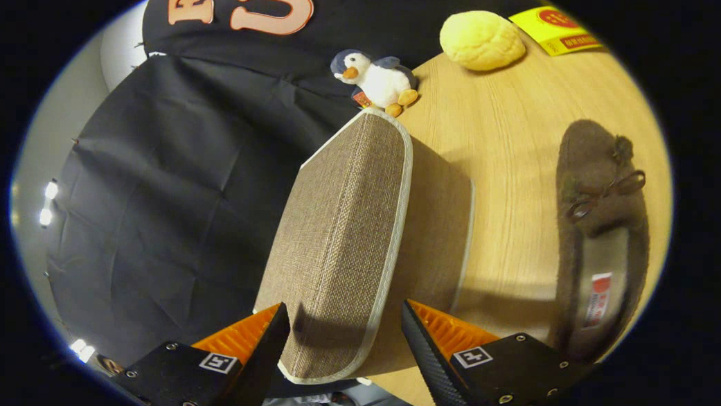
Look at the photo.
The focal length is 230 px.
> Would you say the toy penguin at <376, 80> sits under 1 metre away from the camera? Reply YES or NO.
YES.
> The point at <363, 48> — depth?
Approximately 0.612 metres.
> Which sits further from the lens, the tabletop at <510, 129> or the storage box lid at <344, 246>?
The tabletop.
> checking depth order, the point at <402, 119> or the point at <475, 237> nearer the camera?
The point at <475, 237>.
> Checking: how far is the point at <273, 183> from my camera right now?
Approximately 0.831 metres.
> Checking: how far is the point at <497, 276> from my camera right now?
Approximately 0.201 metres.
